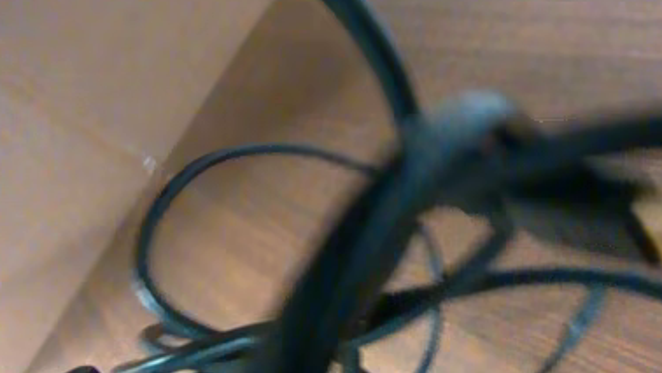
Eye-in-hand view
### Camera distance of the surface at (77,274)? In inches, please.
I'd estimate 35.7in.

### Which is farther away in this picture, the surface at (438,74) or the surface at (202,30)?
The surface at (202,30).

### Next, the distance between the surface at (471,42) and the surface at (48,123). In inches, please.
My estimate is 23.5in.

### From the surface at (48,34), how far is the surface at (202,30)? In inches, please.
Roughly 8.7in.

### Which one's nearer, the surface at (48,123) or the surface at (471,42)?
It's the surface at (471,42).

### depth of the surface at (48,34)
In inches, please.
It's about 32.2in away.

